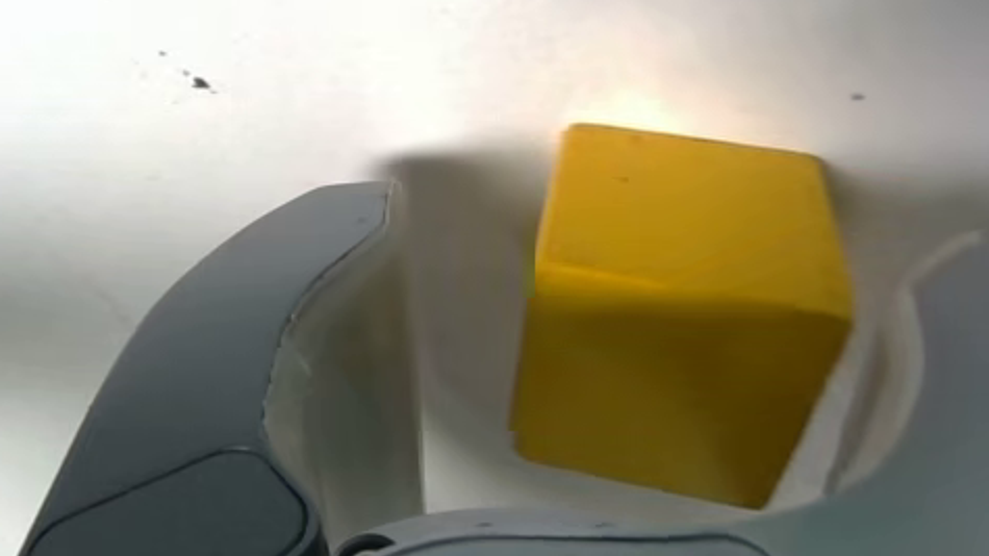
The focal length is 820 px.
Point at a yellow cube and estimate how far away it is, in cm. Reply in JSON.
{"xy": [683, 309], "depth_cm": 10.5}
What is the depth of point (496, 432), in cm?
18.8
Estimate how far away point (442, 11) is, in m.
0.131
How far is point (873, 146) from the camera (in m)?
0.126
